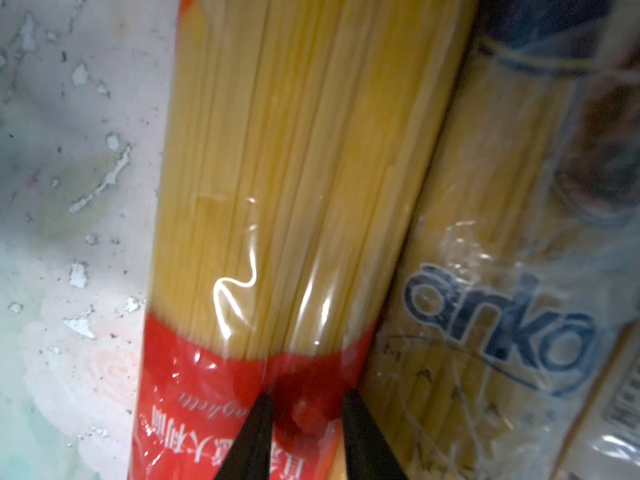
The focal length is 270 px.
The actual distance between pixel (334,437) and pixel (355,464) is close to 2.2 cm.
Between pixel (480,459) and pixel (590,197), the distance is 7.4 cm.
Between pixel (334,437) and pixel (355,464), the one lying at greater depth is pixel (334,437).
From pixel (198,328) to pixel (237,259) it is 2.6 cm.
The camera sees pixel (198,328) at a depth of 8.3 cm.
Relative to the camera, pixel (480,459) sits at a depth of 8.3 cm.
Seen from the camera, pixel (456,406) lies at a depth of 8.3 cm.
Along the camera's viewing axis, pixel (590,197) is 7.1 cm out.
